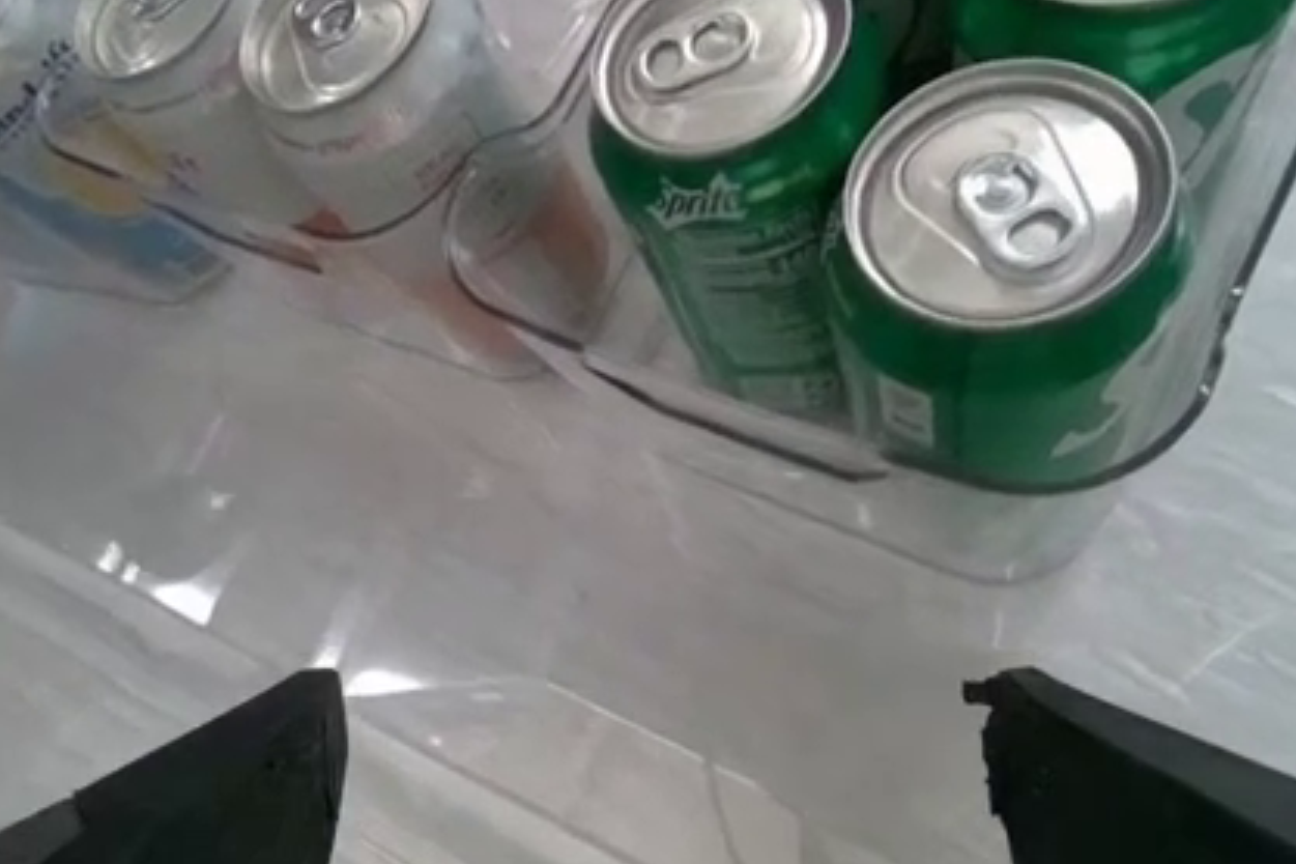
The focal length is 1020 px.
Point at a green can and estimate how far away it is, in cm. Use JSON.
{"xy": [1005, 253], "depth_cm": 17.5}
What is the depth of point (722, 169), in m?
0.204
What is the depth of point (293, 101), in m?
0.249
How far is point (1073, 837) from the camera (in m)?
0.089
